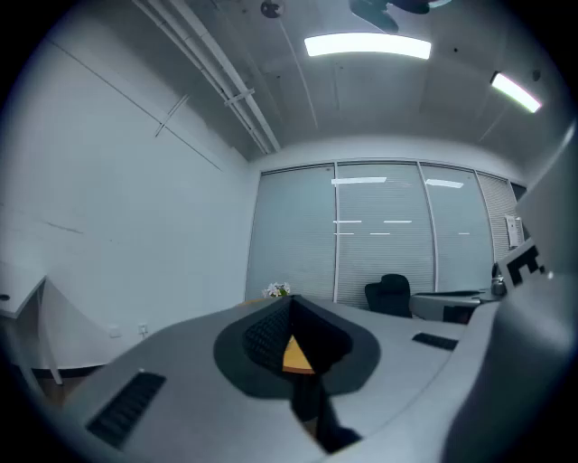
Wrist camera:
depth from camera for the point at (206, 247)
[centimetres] 121.0 centimetres.
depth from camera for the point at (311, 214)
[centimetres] 150.7 centimetres.
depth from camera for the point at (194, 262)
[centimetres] 107.5 centimetres.
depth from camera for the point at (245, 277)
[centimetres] 153.7 centimetres.
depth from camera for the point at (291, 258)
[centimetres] 146.4 centimetres.
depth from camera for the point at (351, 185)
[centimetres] 144.6 centimetres.
